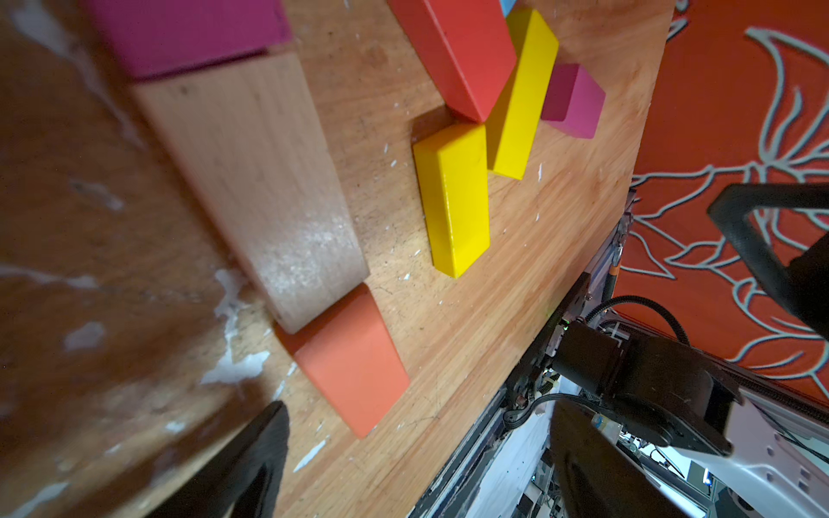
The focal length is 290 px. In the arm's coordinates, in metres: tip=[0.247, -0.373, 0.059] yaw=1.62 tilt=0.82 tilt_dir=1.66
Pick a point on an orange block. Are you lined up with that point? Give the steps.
Orange block: pixel (343, 351)
Spot straight below the gripper: (371, 371)
Gap right in the image ≈ -0.010 m
Gap up in the image ≈ 0.017 m
Image right, in the arm's axes = (cos(yaw), sin(yaw)) = (cos(1.62), sin(1.62)) = (-0.049, 0.999)
Image up, in the arm's axes = (-sin(yaw), cos(yaw)) = (-0.999, -0.049)
Move = gap right × image right + gap up × image up = -0.010 × (-0.049, 0.999) + 0.017 × (-0.999, -0.049) = (-0.016, -0.011) m
Target = tip + move = (0.247, -0.373) + (-0.016, -0.011) = (0.231, -0.384) m
Distance to move = √((-0.016)² + (-0.011)²) = 0.019 m
Lined up (within 0.02 m)? 0.019 < 0.02, so yes
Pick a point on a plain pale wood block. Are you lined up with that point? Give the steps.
Plain pale wood block: pixel (234, 119)
Spot straight below the gripper: (371, 371)
Gap right in the image ≈ -0.027 m
Gap up in the image ≈ 0.083 m
Image right, in the arm's axes = (cos(yaw), sin(yaw)) = (cos(1.62), sin(1.62)) = (-0.049, 0.999)
Image up, in the arm's axes = (-sin(yaw), cos(yaw)) = (-0.999, -0.049)
Move = gap right × image right + gap up × image up = -0.027 × (-0.049, 0.999) + 0.083 × (-0.999, -0.049) = (-0.082, -0.031) m
Target = tip + move = (0.247, -0.373) + (-0.082, -0.031) = (0.165, -0.404) m
Distance to move = √((-0.082)² + (-0.031)²) = 0.088 m
Lined up (within 0.02 m)? 0.088 ≥ 0.02, so no
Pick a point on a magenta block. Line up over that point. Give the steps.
Magenta block: pixel (165, 36)
Spot straight below the gripper: (371, 371)
Gap right in the image ≈ -0.034 m
Gap up in the image ≈ 0.096 m
Image right, in the arm's axes = (cos(yaw), sin(yaw)) = (cos(1.62), sin(1.62)) = (-0.049, 0.999)
Image up, in the arm's axes = (-sin(yaw), cos(yaw)) = (-0.999, -0.049)
Move = gap right × image right + gap up × image up = -0.034 × (-0.049, 0.999) + 0.096 × (-0.999, -0.049) = (-0.094, -0.039) m
Target = tip + move = (0.247, -0.373) + (-0.094, -0.039) = (0.153, -0.412) m
Distance to move = √((-0.094)² + (-0.039)²) = 0.102 m
Already lined up (within 0.02 m)? 0.102 ≥ 0.02, so no
